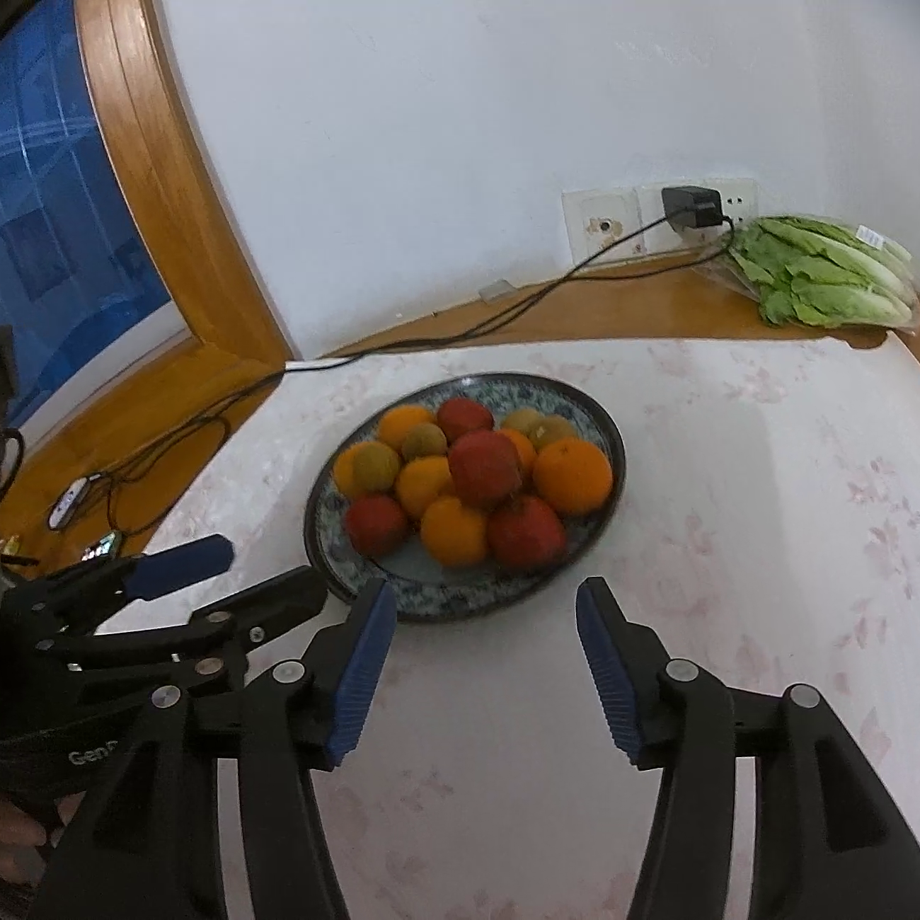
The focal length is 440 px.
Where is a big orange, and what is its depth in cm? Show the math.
Pixel: (572, 468)
Edge pixels: (560, 439), (585, 514)
Size in pixels = √((585 − 560)² + (514 − 439)²) = 79 px
True size ≈ 3.4 cm
Distance = focal length × true size ÷ size in pixels = 440 × 3.4 ÷ 79 = 18.9 cm
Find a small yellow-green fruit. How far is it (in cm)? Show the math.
Pixel: (375, 464)
Edge pixels: (354, 467), (400, 467)
Size in pixels = 400 − 354 = 46 px
True size ≈ 2.5 cm
Distance = focal length × true size ÷ size in pixels = 440 × 2.5 ÷ 46 = 23.9 cm
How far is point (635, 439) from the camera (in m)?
0.238
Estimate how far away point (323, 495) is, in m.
0.243
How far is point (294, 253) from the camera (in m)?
0.373
